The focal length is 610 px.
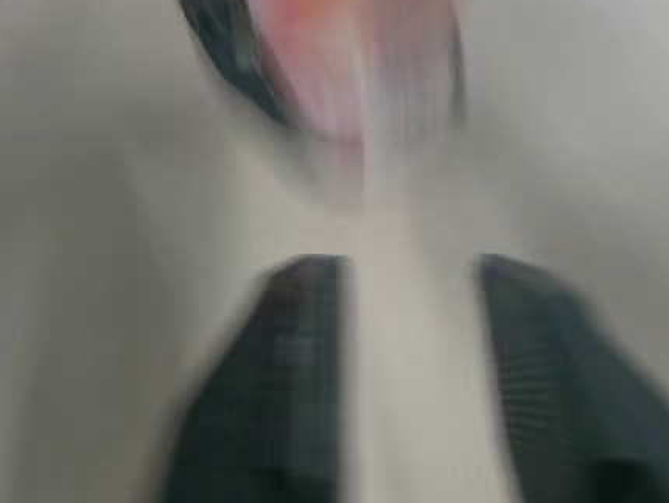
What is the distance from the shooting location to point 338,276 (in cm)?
8.4

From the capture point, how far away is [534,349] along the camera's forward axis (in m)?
0.073

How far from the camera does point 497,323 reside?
0.084 meters

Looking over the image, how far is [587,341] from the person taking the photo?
2.75 inches

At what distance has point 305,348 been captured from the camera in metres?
0.070

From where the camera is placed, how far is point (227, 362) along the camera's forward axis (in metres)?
0.067

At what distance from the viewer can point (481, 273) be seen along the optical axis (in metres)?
0.093

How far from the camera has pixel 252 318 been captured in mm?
73
